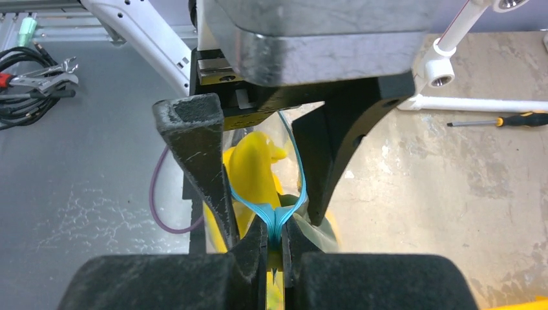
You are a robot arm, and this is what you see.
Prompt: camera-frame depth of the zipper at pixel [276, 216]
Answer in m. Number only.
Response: 0.114

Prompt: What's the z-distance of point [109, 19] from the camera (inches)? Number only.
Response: 13.0

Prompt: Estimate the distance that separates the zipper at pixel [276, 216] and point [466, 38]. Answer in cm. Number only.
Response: 75.3

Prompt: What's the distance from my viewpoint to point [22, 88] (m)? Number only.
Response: 0.561

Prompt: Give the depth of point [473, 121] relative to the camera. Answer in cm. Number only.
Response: 57.2

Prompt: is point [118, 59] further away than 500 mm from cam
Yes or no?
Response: yes

